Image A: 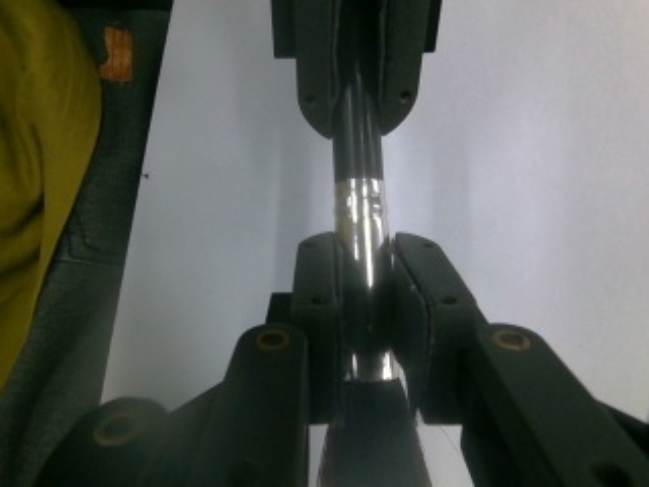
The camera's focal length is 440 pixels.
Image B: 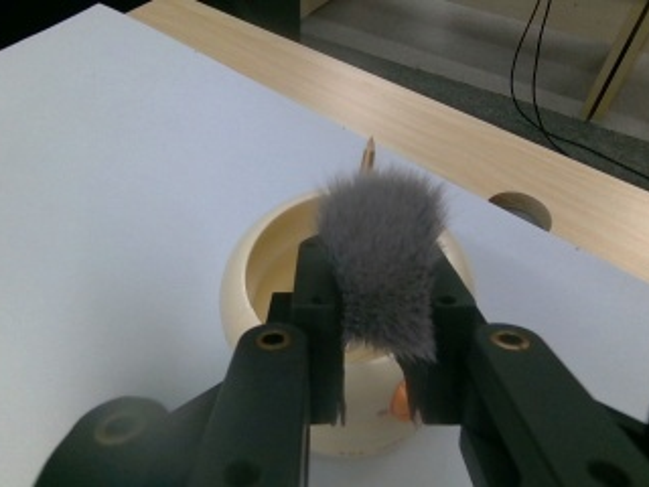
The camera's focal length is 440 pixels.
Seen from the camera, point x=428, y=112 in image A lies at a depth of 182 mm.
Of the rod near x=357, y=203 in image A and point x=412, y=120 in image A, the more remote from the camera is point x=412, y=120 in image A.
